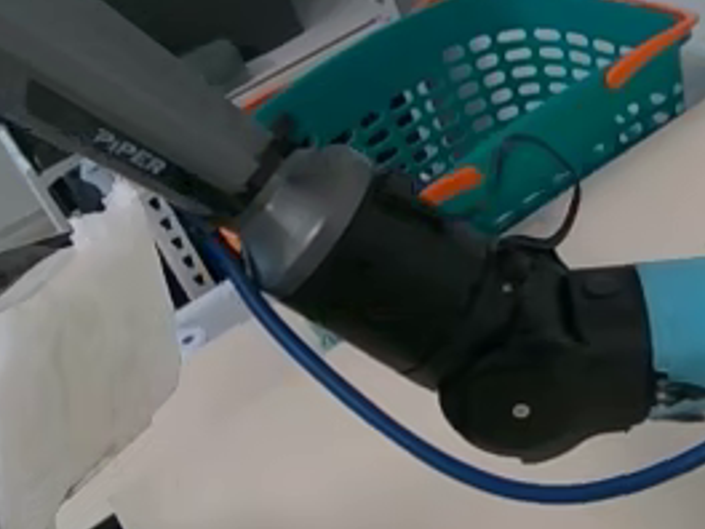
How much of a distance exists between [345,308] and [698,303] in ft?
0.39

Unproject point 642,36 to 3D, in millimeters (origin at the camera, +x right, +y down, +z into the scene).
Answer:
(239, -189, 842)

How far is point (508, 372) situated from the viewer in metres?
0.35

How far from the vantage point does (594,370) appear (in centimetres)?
34.6

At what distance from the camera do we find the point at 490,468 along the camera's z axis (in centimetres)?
57.5

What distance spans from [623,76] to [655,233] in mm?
129

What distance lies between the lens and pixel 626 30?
859 mm

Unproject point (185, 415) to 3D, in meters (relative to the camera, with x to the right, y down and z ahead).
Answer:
(-0.107, 0.099, 0.723)

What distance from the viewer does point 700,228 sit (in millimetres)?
655

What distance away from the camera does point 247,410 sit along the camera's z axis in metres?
0.69

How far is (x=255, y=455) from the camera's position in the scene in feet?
2.15

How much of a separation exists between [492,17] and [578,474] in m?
0.54

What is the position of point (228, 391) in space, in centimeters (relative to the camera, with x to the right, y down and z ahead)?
(-7.9, 8.4, 72.4)

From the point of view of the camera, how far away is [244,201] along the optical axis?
1.179 ft

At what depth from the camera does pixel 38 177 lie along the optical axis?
1.33m
